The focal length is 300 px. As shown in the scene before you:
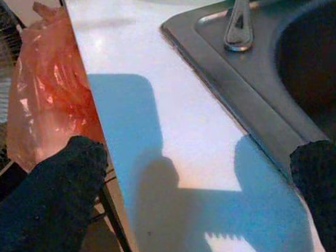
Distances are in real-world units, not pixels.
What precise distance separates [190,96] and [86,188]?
0.336 ft

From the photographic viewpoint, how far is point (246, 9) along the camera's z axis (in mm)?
221

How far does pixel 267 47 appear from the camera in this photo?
19.6 cm

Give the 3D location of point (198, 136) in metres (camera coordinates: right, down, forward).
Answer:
(0.016, 0.005, 0.153)

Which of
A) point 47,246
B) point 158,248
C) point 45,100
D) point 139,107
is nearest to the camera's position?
point 47,246

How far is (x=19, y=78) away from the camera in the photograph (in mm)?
460

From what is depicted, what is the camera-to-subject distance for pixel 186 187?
0.441 ft

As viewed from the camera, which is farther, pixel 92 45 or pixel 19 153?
pixel 19 153

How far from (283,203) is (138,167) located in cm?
7.1

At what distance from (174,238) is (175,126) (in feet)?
0.206

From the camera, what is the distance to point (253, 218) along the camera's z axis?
118mm

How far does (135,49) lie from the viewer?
0.736ft

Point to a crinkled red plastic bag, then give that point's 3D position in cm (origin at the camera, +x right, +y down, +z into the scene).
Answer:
(51,97), at (-18.1, -4.4, 45.8)

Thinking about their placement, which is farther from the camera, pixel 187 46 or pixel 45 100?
pixel 45 100

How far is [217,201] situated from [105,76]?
0.126 metres

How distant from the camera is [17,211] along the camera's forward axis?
0.064 meters

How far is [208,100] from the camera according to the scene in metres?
0.170

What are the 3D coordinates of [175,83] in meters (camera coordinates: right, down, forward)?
(0.005, -0.028, 0.187)
